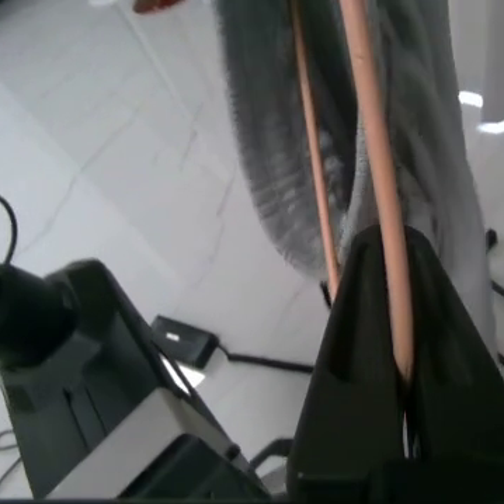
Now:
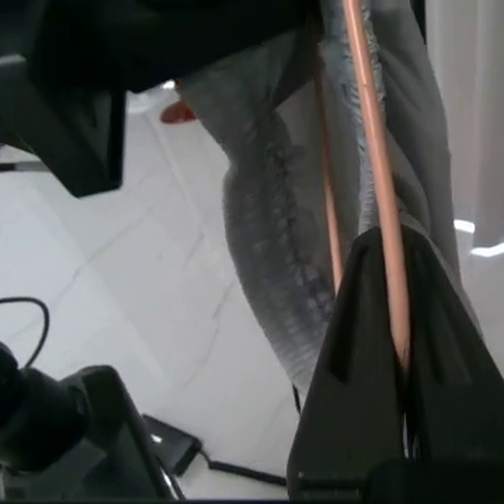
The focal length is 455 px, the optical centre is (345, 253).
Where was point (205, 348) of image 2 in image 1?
[211, 249]
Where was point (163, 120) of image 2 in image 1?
[136, 9]
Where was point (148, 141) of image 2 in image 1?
[124, 36]
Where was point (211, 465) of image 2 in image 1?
[230, 357]
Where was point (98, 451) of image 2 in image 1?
[92, 343]
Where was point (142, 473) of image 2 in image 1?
[141, 361]
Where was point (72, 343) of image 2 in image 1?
[78, 253]
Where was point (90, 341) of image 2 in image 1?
[96, 250]
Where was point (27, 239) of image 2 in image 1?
[16, 152]
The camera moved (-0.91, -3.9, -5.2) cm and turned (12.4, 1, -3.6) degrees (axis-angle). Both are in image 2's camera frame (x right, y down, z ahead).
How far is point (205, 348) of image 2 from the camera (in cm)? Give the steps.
In image 1: (211, 249)
Lens distortion: small
Corrected for the turn = (211, 249) rotated by (-12.4, -1, 3.6) degrees = (197, 340)
Parallax in x = 197 - 205 = -8 px, too small to triangulate
Depth ~ 143.9 cm
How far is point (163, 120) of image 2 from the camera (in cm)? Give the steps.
In image 1: (136, 9)
Lens distortion: small
Corrected for the turn = (136, 9) rotated by (-12.4, -1, 3.6) degrees = (157, 111)
Parallax in y = 111 - 120 = -9 px, too small to triangulate
Depth ~ 282.4 cm
